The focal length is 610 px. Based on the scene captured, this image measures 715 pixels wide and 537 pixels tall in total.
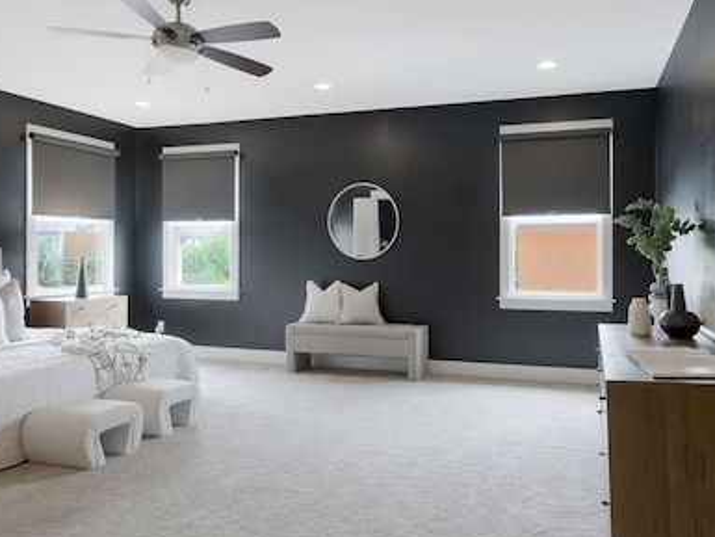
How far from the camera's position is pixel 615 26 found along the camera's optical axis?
400 cm

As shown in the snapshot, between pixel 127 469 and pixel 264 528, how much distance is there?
1.24m

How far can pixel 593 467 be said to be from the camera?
11.3 feet

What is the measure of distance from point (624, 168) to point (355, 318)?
3010 mm

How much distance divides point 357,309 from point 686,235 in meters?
3.49

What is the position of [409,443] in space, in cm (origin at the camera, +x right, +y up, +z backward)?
(35, -115, -401)

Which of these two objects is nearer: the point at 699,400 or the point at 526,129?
the point at 699,400

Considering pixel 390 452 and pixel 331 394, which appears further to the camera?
pixel 331 394

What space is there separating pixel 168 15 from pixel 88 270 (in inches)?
154

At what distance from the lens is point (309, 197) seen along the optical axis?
689cm

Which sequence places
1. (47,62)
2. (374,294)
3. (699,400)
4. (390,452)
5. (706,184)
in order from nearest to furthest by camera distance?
(699,400), (706,184), (390,452), (47,62), (374,294)

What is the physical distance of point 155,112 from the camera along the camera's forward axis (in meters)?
6.90

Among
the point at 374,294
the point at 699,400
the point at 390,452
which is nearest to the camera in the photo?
the point at 699,400

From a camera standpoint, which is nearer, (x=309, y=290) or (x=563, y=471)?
(x=563, y=471)

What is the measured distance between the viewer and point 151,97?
20.4 ft

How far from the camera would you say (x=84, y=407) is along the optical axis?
385cm

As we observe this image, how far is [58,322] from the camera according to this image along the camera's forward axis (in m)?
6.06

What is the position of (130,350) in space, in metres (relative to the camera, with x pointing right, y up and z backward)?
(-1.63, -0.60, -4.64)

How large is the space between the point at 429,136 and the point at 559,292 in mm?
2069

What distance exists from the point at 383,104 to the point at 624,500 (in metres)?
5.01

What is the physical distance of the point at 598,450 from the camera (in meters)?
3.71

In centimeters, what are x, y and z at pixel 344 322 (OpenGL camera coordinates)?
(-12, -56, -638)

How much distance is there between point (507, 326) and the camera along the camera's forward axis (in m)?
5.98
